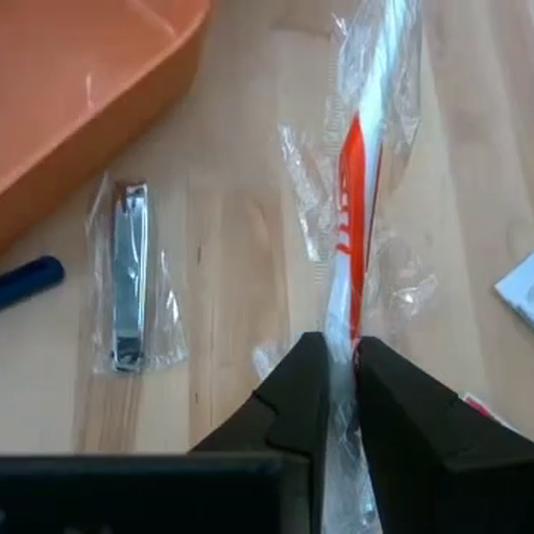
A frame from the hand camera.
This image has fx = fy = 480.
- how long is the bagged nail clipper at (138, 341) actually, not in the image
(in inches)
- 3.4 inches.
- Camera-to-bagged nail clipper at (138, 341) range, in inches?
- 7.7 inches.
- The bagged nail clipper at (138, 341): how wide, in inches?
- 1.3 inches.
